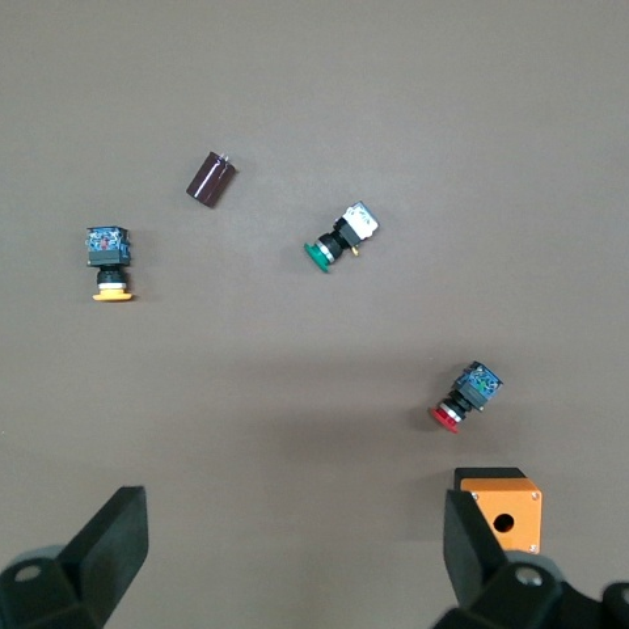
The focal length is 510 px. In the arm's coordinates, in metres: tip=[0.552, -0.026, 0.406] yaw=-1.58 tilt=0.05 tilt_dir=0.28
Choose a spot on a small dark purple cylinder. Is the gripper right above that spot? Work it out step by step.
Small dark purple cylinder: at (218, 171)
Going straight down, the gripper lands at: (325, 343)
Gap right in the picture ~ -0.109 m
Gap up in the picture ~ 0.187 m
Picture right, in the arm's axes = (cos(yaw), sin(yaw)) = (cos(-1.58), sin(-1.58)) = (-0.009, -1.000)
Picture up, in the arm's axes = (-sin(yaw), cos(yaw)) = (1.000, -0.009)
Move = gap right * picture right + gap up * picture up = -0.109 * (-0.009, -1.000) + 0.187 * (1.000, -0.009) = (0.188, 0.107) m
Goal = tip + move = (0.552, -0.026) + (0.188, 0.107) = (0.740, 0.081) m
Length of the move = sqrt(0.188**2 + 0.107**2) = 0.216 m
Lined up (within 0.02 m)? 0.216 >= 0.02, so no
